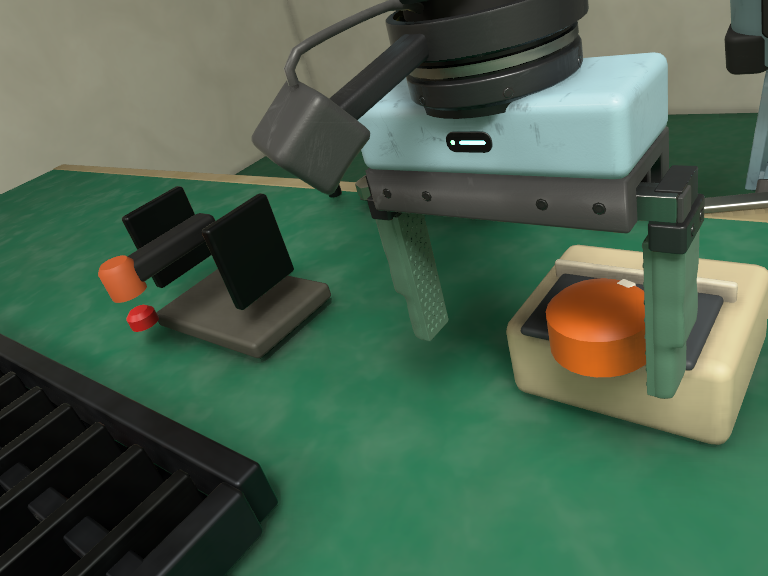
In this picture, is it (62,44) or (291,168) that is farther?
(62,44)

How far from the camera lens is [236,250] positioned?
1.477 feet

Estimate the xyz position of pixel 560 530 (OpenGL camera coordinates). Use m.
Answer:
(0.086, -0.118, -0.300)

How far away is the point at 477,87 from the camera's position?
20.3cm

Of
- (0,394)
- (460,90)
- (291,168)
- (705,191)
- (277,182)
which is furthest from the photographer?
(705,191)

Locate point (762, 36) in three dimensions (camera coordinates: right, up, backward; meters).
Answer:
(0.420, 0.279, -0.683)

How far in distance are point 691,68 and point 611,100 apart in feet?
9.737

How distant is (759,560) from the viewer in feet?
0.869

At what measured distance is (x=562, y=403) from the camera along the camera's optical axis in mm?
369

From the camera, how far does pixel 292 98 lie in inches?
7.06

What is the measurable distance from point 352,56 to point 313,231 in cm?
340.6

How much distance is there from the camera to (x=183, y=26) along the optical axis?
3.336 m

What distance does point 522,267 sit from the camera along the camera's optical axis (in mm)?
504

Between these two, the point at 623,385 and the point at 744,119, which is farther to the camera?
the point at 744,119

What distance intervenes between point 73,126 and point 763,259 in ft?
10.446

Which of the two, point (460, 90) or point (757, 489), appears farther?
point (757, 489)

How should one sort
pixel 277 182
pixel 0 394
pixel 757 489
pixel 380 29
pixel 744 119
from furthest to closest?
pixel 380 29 → pixel 744 119 → pixel 277 182 → pixel 0 394 → pixel 757 489

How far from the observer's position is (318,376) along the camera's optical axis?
450 millimetres

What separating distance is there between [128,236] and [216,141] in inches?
117.79

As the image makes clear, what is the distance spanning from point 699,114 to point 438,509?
9.729 feet

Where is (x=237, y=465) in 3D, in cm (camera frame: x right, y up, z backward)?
(-8.0, -9.7, -33.5)

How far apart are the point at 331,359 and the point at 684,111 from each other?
288.2 centimetres

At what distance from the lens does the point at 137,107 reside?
10.516ft
